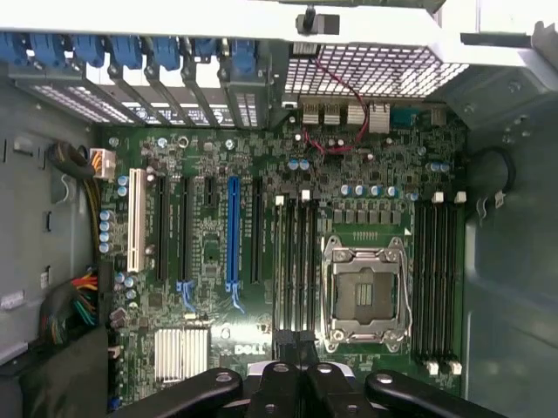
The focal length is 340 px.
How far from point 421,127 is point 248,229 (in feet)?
0.586

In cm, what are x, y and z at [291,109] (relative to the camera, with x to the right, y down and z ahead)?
(1.2, -9.0, 29.6)

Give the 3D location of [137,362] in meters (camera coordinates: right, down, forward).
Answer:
(-0.123, 0.131, 0.298)

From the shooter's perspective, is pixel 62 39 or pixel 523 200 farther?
pixel 523 200

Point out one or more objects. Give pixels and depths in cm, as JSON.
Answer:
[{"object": "motherboard", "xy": [209, 252], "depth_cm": 30.0}]

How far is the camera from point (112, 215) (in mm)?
294

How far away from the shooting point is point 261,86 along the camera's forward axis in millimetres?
195

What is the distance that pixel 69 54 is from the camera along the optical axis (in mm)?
187

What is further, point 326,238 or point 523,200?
point 326,238

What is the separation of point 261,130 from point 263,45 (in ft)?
0.387

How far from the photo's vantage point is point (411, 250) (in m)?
0.307

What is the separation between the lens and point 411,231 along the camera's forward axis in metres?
0.307

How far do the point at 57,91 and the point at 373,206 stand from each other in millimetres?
250

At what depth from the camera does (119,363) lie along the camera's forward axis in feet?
0.970

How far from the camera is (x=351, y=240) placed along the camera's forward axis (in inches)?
12.00

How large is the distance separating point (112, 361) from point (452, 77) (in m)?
0.345

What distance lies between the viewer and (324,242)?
0.303 m

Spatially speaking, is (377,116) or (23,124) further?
(377,116)
